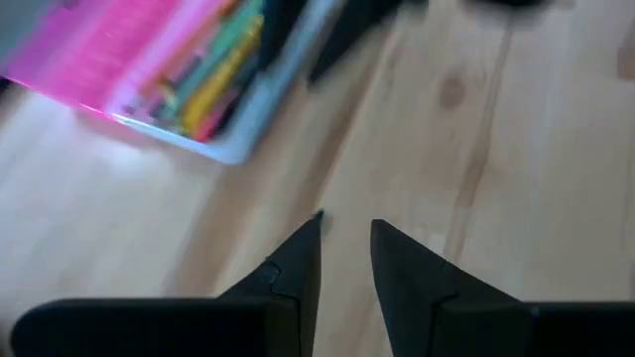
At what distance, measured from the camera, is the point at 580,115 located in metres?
0.21

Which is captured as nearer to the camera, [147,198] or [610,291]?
[610,291]

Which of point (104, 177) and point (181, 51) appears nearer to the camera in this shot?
point (104, 177)

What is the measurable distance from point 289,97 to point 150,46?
185 millimetres

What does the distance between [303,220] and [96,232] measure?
173mm

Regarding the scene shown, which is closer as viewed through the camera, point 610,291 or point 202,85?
point 610,291

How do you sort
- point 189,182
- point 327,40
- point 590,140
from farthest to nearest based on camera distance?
point 189,182, point 590,140, point 327,40

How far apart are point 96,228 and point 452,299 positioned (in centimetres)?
29.0

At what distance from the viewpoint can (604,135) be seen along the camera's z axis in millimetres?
207

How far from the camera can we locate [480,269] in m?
0.19

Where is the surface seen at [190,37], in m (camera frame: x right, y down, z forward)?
(-0.138, -0.153, 0.338)

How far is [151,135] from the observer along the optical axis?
29.0cm

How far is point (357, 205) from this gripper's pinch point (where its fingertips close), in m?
0.11

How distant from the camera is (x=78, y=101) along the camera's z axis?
323mm

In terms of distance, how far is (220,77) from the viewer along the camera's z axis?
0.29 m

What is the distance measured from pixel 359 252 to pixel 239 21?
26.4cm

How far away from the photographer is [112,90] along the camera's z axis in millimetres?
319

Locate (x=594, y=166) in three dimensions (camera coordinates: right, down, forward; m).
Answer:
(0.173, -0.010, 0.200)

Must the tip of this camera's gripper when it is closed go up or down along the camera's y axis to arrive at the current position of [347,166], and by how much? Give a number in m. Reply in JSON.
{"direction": "up", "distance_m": 0.030}

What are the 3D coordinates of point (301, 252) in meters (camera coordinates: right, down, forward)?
(-0.005, 0.017, 0.079)

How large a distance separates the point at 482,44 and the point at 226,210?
0.24 meters

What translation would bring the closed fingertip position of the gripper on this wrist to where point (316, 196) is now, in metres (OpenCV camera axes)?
(-0.013, -0.008, 0.121)

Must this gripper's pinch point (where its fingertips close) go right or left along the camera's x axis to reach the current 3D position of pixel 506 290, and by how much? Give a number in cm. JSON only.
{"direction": "right", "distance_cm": 9.6}

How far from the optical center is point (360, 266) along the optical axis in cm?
20.4

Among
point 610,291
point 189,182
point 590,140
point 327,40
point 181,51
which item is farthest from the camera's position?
point 181,51

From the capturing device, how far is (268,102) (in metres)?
0.27

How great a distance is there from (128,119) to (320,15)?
20.4 centimetres
